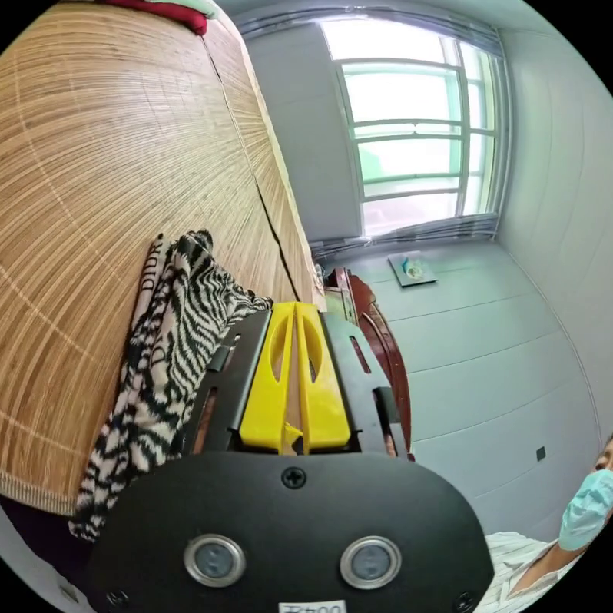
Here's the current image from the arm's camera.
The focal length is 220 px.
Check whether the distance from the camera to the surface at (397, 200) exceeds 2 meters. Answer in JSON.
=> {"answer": true}
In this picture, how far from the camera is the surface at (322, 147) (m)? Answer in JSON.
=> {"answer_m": 1.96}
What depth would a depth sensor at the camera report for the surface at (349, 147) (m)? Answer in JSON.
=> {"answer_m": 1.96}
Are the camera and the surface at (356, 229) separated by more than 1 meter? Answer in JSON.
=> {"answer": true}
